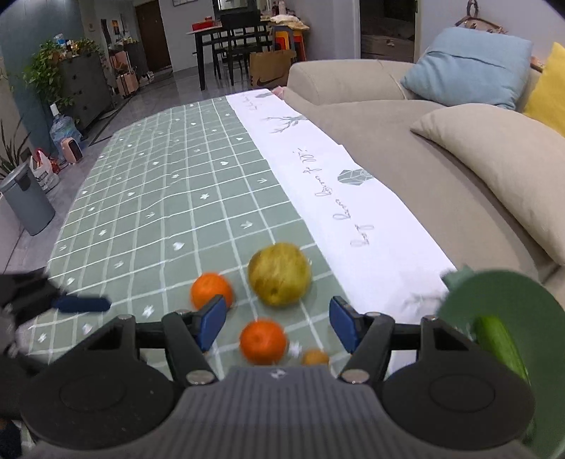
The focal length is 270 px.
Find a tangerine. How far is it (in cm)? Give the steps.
Location: (263, 340)
Opposite edges: (239, 341), (287, 341)
Apparent size = 287 - 239 = 48 px
Actual size ≈ 4.1 cm
Depth = focal length × actual size / apparent size = 270 × 4.1 / 48 = 23.1 cm
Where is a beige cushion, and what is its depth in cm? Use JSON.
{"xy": [501, 161], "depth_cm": 30.6}
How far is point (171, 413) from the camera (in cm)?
4.2
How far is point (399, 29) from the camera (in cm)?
289.5
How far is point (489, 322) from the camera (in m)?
0.187
